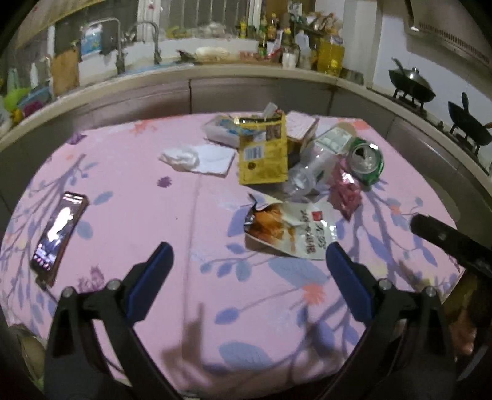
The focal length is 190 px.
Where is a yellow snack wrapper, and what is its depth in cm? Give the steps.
Pixel: (262, 138)
Edge pixels: (260, 118), (264, 183)
Apparent size = √((264 − 260)² + (183 − 118)²) = 65 px
Real size ≈ 9.5 cm
Distance from the camera = focal length × real size ÷ apparent size = 190 × 9.5 ÷ 65 = 27.8 cm
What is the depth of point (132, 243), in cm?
19.7
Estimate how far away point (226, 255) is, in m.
0.206
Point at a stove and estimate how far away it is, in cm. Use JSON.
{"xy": [400, 102], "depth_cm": 66.8}
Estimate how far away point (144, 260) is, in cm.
18.5
